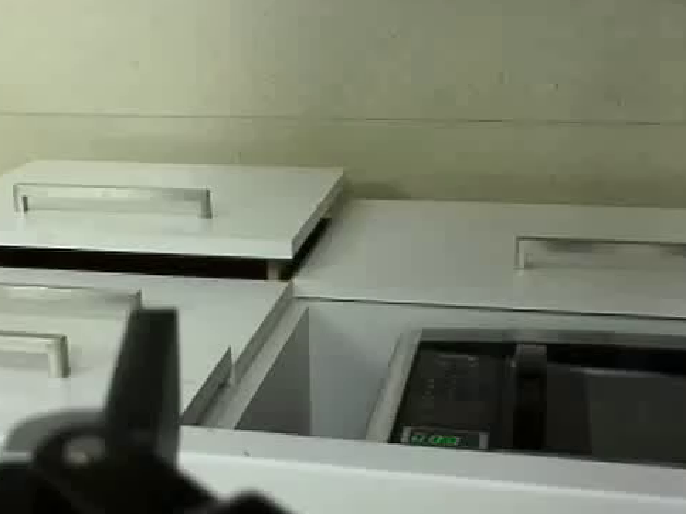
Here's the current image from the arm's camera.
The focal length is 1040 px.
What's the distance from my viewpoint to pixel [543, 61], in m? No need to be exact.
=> 1.48
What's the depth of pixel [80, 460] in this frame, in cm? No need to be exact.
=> 11
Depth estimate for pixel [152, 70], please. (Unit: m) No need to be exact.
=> 1.56
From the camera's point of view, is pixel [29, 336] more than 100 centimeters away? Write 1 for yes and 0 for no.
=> 0
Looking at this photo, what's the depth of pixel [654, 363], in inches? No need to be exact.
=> 39
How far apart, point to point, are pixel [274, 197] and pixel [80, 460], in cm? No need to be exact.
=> 118
